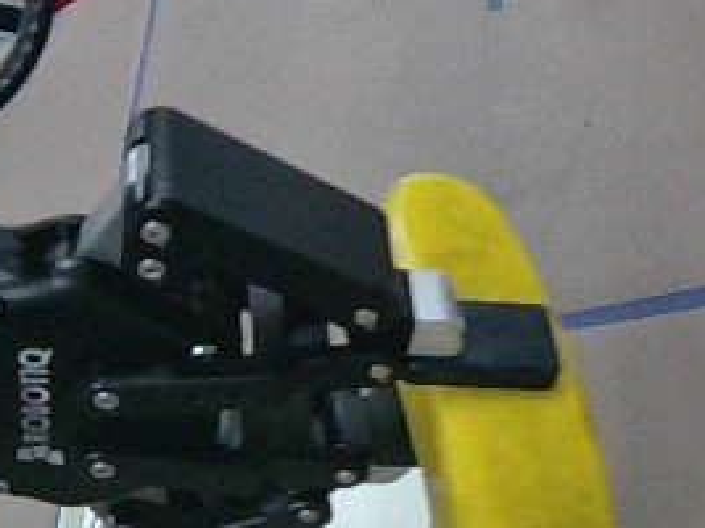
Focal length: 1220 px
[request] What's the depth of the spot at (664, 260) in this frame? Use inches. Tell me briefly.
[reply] The camera sees the spot at (664, 260) at a depth of 22.9 inches.
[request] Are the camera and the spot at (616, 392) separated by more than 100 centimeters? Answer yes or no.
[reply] No.
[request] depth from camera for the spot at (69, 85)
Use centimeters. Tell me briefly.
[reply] Looking through the camera, the spot at (69, 85) is about 116.0 centimeters away.
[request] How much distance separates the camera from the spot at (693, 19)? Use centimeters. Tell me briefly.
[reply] Relative to the camera, the spot at (693, 19) sits at a depth of 61.6 centimeters.
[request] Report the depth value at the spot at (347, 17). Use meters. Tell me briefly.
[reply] The spot at (347, 17) appears at a camera distance of 0.856 meters.
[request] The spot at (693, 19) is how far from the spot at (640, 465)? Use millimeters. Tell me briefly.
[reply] Measured in 3D, the distance from the spot at (640, 465) to the spot at (693, 19) is 231 millimeters.
